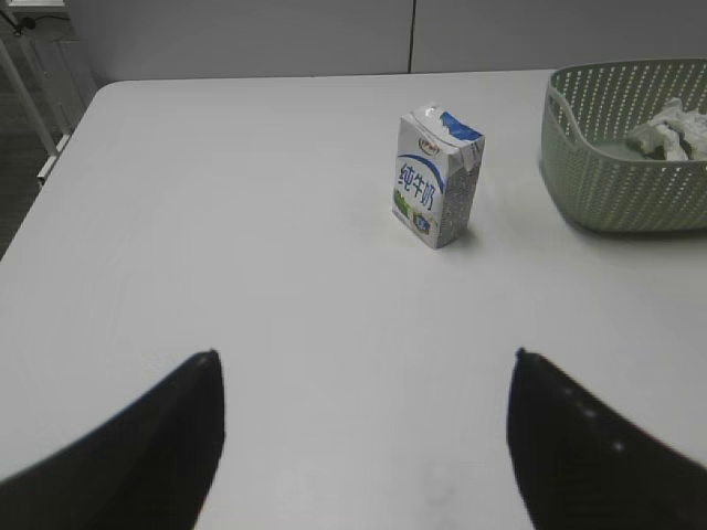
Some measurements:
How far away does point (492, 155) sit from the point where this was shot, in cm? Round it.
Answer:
Approximately 60 centimetres
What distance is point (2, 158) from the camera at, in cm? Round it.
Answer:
Approximately 204 centimetres
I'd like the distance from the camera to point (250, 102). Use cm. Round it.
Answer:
Approximately 68 centimetres
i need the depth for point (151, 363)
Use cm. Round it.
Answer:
Approximately 40 centimetres
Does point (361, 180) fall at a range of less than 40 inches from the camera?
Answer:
Yes
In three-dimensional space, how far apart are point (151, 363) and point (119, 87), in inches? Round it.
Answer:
Approximately 18 inches
